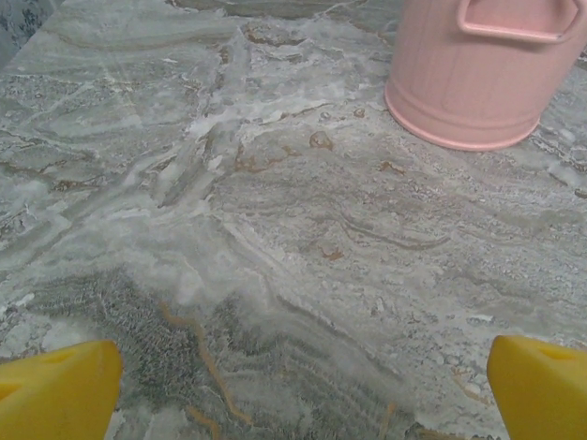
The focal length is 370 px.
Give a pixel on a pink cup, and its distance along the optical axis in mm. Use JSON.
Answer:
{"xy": [479, 71], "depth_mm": 166}

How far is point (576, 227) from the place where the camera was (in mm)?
172

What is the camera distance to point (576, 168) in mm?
193

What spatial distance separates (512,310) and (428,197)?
0.065 m

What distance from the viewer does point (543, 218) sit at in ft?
0.576

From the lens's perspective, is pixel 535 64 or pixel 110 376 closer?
pixel 110 376

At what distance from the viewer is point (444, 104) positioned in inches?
7.38

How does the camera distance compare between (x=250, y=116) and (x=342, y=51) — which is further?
(x=342, y=51)

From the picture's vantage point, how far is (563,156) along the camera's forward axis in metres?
0.198

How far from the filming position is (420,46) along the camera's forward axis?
7.08 inches

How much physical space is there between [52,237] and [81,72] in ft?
0.478

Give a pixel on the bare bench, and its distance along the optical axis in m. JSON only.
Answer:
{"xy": [273, 230], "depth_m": 0.178}

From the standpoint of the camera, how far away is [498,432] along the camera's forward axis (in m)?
0.126

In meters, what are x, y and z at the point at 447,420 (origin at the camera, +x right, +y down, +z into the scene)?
(0.055, 0.072, 0.129)

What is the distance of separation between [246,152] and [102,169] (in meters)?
0.081

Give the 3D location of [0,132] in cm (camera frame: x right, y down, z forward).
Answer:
(-18.4, -5.5, 23.0)

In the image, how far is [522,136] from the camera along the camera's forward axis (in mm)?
201

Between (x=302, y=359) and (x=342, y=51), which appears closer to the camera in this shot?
(x=302, y=359)

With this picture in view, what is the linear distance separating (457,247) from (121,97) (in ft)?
0.739
